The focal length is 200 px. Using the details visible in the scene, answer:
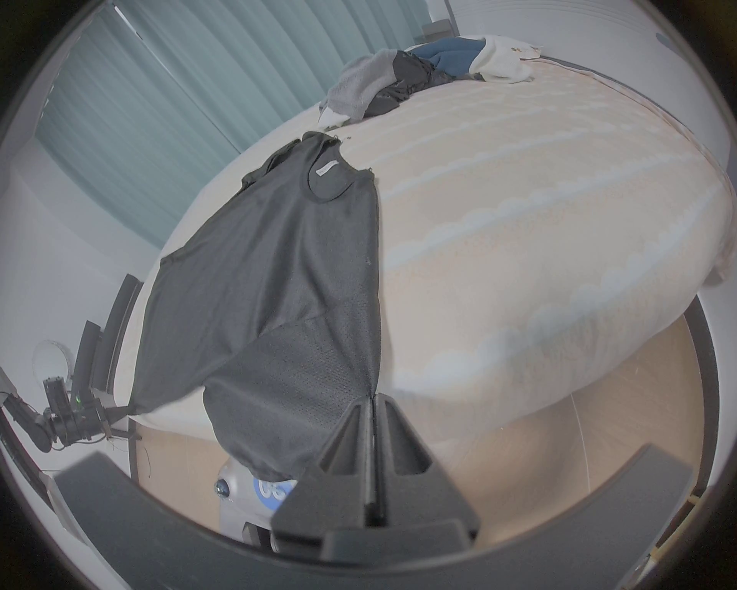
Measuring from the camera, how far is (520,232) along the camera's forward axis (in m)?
0.103

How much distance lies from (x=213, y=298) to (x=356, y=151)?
10.46 inches

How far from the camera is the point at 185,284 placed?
0.854 ft

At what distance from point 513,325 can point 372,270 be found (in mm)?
87

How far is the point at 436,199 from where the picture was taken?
0.143 metres

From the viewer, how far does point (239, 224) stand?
0.835ft

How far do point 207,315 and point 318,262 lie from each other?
15.7cm

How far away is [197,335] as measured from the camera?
0.181 meters

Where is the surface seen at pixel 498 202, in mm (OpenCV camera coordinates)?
(93, -66, 119)

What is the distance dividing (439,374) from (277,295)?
0.421 ft

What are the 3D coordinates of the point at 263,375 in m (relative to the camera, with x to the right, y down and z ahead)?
(-0.070, 0.054, 0.120)

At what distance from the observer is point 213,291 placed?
20.7 centimetres

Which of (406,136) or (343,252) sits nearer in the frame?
(343,252)

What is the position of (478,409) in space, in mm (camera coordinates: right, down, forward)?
(56, 58, 85)

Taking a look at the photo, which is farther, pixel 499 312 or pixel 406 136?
pixel 406 136

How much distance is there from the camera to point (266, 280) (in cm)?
15.9

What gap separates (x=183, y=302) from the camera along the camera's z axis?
23.7 centimetres

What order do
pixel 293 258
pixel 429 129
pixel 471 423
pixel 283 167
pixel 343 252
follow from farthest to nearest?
pixel 283 167, pixel 429 129, pixel 293 258, pixel 343 252, pixel 471 423

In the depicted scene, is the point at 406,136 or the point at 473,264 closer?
the point at 473,264

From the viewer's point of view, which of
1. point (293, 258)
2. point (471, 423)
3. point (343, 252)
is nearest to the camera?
point (471, 423)

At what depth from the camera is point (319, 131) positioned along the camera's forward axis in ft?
1.245

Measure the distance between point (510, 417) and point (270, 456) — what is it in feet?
0.464

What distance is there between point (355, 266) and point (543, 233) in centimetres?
12.4
